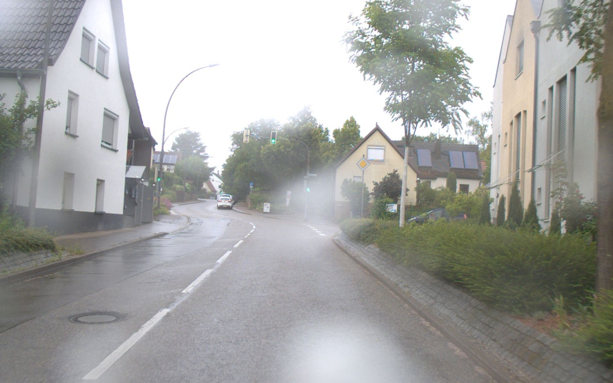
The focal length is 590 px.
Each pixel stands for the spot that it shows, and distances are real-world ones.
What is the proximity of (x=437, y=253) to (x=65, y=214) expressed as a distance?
13051mm

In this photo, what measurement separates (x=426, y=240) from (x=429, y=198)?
115ft

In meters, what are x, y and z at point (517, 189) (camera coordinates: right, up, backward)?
(7.14, 0.07, -20.02)

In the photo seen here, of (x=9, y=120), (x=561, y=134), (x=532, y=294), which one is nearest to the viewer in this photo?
(x=532, y=294)

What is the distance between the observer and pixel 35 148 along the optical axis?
1575 centimetres

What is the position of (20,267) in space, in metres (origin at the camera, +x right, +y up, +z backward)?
(-5.34, -1.35, -10.99)

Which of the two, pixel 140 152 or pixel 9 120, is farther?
pixel 140 152

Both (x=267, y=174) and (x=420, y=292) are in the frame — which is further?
(x=267, y=174)

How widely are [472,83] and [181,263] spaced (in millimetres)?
8700

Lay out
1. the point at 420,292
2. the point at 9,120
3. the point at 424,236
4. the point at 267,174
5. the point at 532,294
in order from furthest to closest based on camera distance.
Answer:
1. the point at 267,174
2. the point at 9,120
3. the point at 424,236
4. the point at 420,292
5. the point at 532,294

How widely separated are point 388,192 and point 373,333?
39.9 m

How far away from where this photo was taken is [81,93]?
18.4 meters

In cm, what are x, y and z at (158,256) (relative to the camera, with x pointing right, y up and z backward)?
(-367, -153, -1464)

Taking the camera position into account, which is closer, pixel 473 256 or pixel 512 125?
pixel 473 256

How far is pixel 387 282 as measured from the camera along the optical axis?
10557mm

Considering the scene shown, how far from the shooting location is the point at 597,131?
14.8m

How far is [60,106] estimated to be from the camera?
1703 centimetres

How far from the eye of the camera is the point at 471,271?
23.2ft

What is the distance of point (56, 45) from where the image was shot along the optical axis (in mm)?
16426

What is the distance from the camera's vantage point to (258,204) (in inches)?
2694

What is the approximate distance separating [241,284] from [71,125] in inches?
422

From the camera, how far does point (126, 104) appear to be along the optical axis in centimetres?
2245

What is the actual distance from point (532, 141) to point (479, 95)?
6623mm
